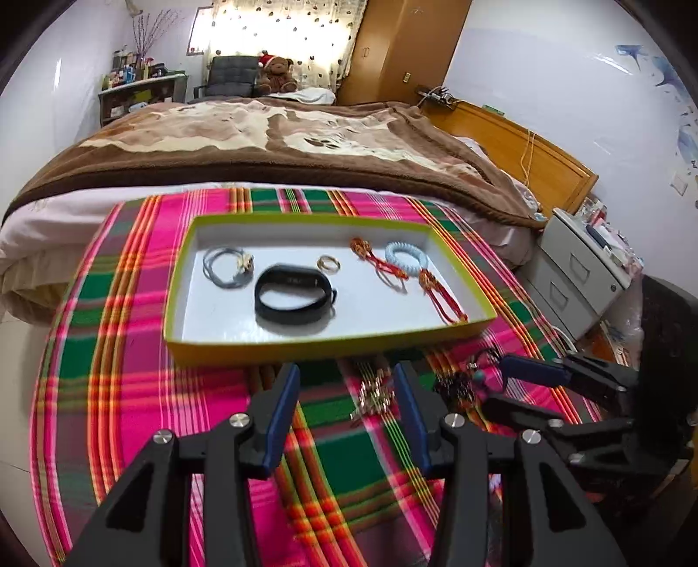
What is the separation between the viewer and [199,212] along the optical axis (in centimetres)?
28.1

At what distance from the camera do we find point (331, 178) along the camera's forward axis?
0.50m

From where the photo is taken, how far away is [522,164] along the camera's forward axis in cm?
107.2

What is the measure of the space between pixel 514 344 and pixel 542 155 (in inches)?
53.10

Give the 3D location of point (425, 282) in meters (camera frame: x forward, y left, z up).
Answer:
(0.278, -0.086, 0.019)

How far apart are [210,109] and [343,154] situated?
2.861 ft

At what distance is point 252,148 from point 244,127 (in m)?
0.36

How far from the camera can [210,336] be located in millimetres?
181

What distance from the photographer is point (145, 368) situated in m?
0.15

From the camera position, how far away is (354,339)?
0.18 meters

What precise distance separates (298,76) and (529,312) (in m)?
2.62

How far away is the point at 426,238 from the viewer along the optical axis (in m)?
0.33

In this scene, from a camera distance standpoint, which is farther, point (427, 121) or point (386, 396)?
point (427, 121)

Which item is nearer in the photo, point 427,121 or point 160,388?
point 160,388

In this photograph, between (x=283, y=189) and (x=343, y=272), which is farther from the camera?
(x=283, y=189)

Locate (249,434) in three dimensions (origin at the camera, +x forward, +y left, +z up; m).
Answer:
(0.072, 0.029, -0.041)

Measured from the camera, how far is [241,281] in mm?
223

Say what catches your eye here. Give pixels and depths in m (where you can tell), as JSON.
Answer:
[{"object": "gold chain", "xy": [375, 393]}, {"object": "tray", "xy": [332, 343], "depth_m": 0.174}]
